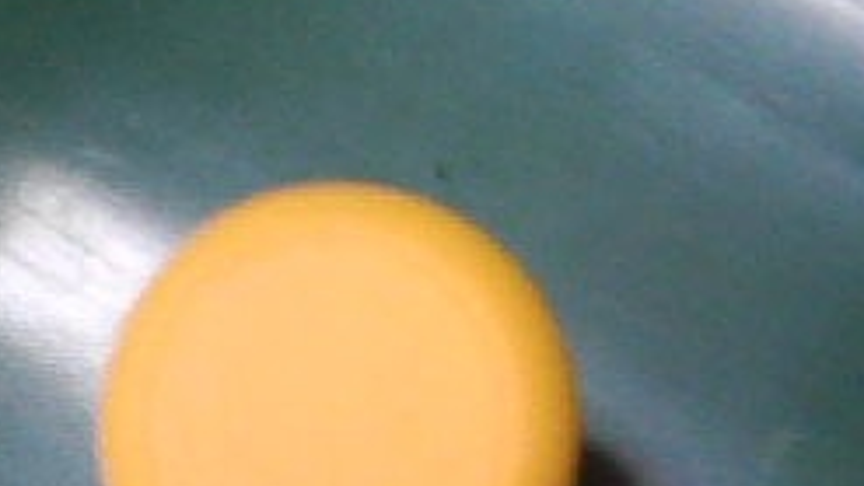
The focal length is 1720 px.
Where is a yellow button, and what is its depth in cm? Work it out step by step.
Location: (341, 393)
Opposite edges: (103, 424), (578, 424)
Span in pixels = 578 - 103 = 475 px
Real span: about 3.6 cm
Distance = focal length * real span / span in pixels = 1720 * 3.6 / 475 = 13.0 cm
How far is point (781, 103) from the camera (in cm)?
20.7
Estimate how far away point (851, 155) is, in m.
0.206
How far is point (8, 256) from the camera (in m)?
0.215
